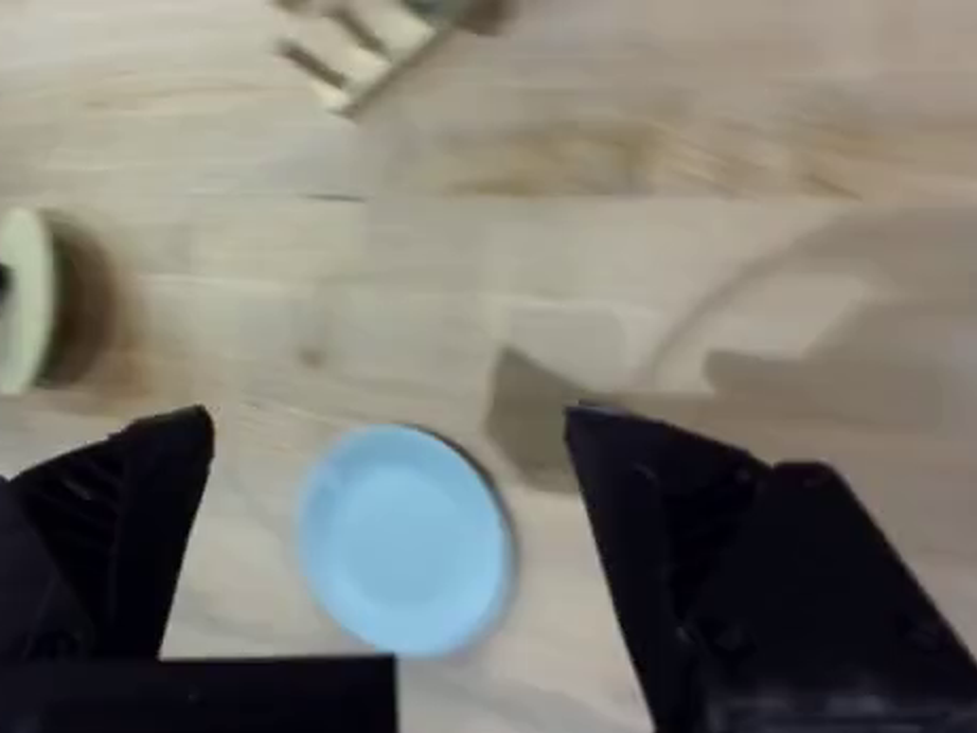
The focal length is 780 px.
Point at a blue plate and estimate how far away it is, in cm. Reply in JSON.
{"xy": [403, 537], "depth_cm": 39.3}
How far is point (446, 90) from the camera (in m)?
0.374
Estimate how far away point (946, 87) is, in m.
0.291
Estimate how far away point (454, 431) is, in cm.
38.3
